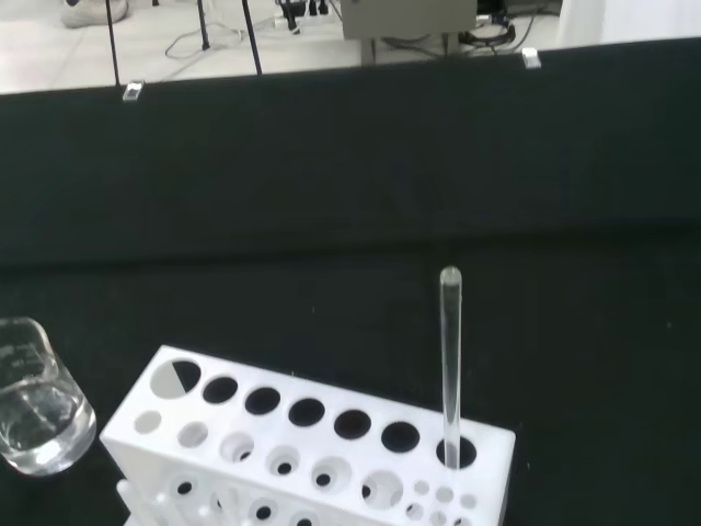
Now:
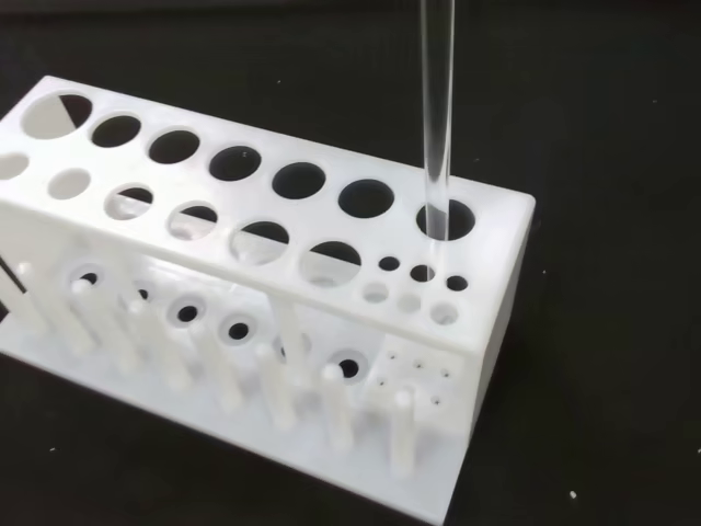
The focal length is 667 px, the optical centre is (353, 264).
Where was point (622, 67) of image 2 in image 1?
[572, 291]
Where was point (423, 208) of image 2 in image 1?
[441, 444]
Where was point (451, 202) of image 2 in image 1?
[461, 439]
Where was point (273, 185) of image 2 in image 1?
[335, 429]
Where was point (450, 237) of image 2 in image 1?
[461, 466]
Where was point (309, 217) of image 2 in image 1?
[363, 453]
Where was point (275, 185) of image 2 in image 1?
[336, 428]
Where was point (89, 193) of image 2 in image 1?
[208, 442]
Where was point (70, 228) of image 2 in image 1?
[197, 469]
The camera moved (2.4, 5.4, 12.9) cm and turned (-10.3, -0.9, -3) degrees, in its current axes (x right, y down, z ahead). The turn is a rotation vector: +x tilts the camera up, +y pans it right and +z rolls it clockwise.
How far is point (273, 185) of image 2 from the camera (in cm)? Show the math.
Same point in image 1: (335, 429)
Lens distortion: small
Without the rotation = (335, 429) rotated by (10.3, 0.9, 3) degrees = (341, 305)
Disparity in y = 305 - 185 = 120 px
Pixels from centre = 305 - 264 = 41 px
Depth = (focal length · move down - pixels from centre · move ahead) / disparity = (667 · 5.4 - 41 · 12.9) / 120 = (3601.8 - 528.9) / 120 = 3072.9 / 120 = 25.6 cm
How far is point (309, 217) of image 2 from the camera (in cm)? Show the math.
Same point in image 1: (363, 453)
Lens distortion: small
Without the rotation = (363, 453) rotated by (10.3, 0.9, 3) degrees = (366, 329)
Disparity in y = 329 - 217 = 112 px
Pixels from centre = 329 - 264 = 65 px
Depth = (focal length · move down - pixels from centre · move ahead) / disparity = (667 · 5.4 - 65 · 12.9) / 112 = (3601.8 - 838.5) / 112 = 2763.3 / 112 = 24.7 cm
